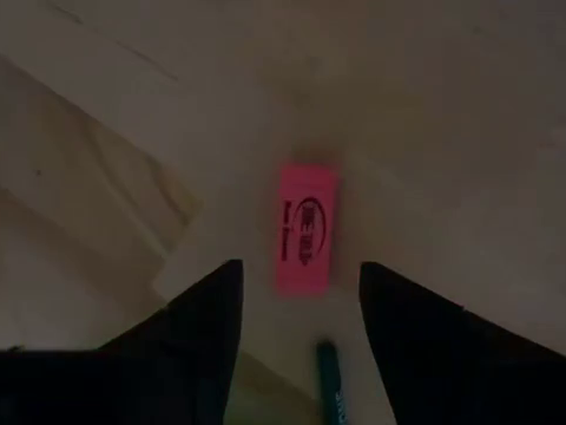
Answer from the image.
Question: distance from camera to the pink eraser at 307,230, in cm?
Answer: The pink eraser at 307,230 sits about 14.4 centimetres away.

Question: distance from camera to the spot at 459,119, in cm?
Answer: The spot at 459,119 sits about 13.8 centimetres away.

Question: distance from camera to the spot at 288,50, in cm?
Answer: The spot at 288,50 sits about 13.7 centimetres away.

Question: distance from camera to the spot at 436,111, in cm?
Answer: The spot at 436,111 sits about 13.8 centimetres away.

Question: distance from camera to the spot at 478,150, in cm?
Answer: The spot at 478,150 sits about 14.0 centimetres away.

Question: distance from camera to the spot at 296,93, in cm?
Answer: The spot at 296,93 sits about 14.0 centimetres away.

